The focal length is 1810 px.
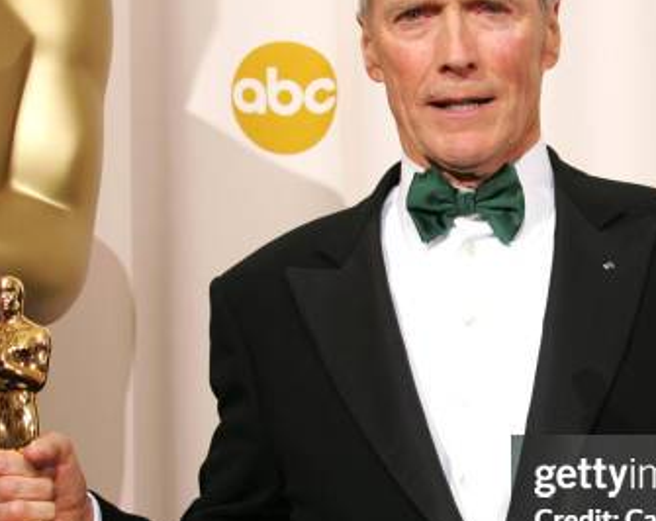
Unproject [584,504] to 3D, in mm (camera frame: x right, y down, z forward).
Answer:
(245, 233, 1709)

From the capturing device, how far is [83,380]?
2.88 meters

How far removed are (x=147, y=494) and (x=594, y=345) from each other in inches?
51.0

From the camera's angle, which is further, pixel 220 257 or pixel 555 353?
pixel 220 257

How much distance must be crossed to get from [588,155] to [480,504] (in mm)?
1216

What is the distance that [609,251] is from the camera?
1820 mm

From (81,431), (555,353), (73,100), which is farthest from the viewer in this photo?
(81,431)

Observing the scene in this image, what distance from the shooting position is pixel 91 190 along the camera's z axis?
7.89 feet

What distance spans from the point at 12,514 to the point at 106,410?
130 centimetres

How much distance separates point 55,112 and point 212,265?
59cm

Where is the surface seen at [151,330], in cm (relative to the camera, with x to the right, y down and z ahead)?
(-28, 11, 292)

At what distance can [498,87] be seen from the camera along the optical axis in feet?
6.20

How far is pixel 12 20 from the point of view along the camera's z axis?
7.89ft

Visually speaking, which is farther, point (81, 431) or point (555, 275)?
point (81, 431)

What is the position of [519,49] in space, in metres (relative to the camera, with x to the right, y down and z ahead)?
(0.20, -0.22, 1.90)

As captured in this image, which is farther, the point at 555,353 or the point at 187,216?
the point at 187,216

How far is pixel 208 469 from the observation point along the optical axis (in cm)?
195

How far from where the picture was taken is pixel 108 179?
2.94 m

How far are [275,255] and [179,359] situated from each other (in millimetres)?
954

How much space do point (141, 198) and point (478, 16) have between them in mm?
1141

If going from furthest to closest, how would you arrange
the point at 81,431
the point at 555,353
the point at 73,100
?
the point at 81,431, the point at 73,100, the point at 555,353

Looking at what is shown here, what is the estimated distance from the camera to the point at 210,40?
2948mm

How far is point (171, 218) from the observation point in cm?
293
